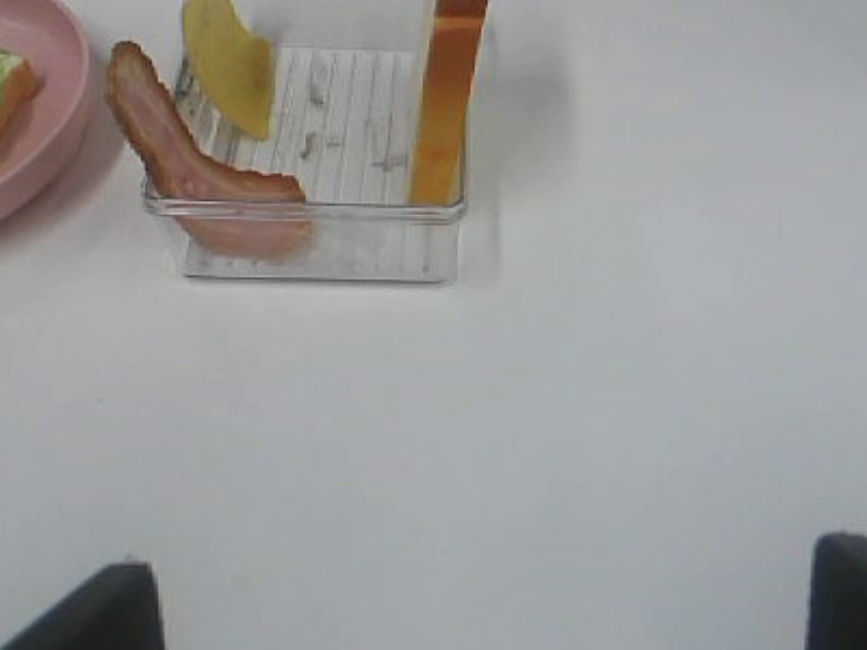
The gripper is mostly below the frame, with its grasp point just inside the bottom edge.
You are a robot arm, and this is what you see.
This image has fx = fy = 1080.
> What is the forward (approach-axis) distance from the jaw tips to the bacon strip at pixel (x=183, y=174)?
34.6 cm
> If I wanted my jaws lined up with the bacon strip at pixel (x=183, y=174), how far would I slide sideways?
left 11.2 cm
